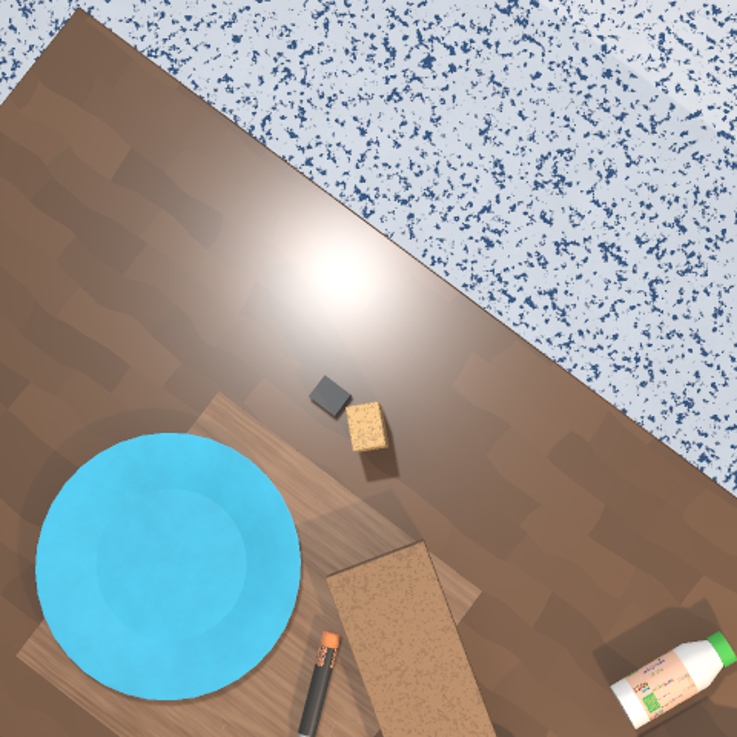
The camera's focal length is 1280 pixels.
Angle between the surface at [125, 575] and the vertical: 90°
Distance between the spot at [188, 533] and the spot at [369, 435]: 21.3 centimetres
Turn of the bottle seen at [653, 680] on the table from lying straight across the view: 30°
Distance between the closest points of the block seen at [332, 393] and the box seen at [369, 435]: 0.9 centimetres
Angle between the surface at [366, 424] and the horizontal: 0°
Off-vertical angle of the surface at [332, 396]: 90°
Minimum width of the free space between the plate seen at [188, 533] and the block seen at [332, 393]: 7.9 centimetres
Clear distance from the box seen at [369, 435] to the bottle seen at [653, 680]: 29.6 centimetres
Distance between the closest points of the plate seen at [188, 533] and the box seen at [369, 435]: 8.0 centimetres
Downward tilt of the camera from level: 85°
